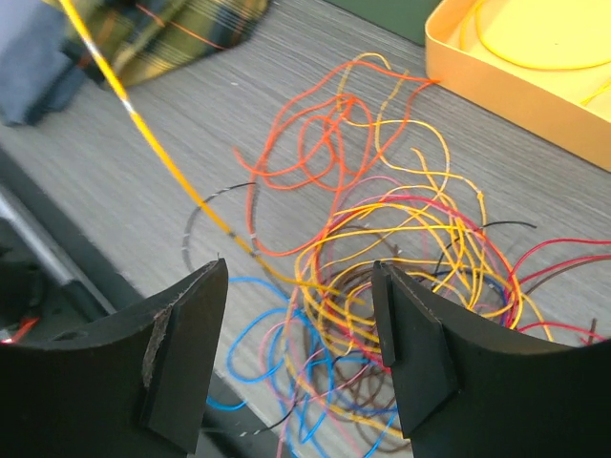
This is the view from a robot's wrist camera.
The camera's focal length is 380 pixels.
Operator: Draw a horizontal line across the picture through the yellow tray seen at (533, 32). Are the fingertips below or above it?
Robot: below
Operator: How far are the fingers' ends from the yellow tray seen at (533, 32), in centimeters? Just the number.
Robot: 31.2
